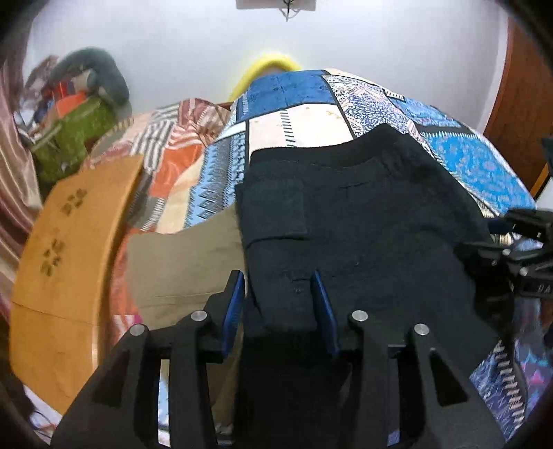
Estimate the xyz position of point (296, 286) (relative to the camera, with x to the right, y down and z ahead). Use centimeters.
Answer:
(1.0, 3.3, 10.7)

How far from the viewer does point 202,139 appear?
52.7cm

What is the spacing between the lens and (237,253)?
149mm

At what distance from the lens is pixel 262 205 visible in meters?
0.136

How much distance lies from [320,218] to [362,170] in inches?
2.52

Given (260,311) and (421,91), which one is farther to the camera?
(421,91)

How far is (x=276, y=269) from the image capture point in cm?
11.2

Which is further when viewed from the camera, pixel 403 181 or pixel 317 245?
pixel 403 181

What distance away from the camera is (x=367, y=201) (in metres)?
0.145

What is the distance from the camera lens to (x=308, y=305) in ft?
0.328

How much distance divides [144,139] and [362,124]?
538 mm

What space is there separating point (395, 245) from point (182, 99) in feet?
4.320

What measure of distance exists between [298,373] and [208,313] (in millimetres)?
53

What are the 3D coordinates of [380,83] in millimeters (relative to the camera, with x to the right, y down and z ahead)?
(679, -923, 1055)

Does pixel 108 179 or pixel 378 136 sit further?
pixel 108 179

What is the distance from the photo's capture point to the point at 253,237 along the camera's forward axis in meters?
0.125

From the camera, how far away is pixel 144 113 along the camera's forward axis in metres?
0.569

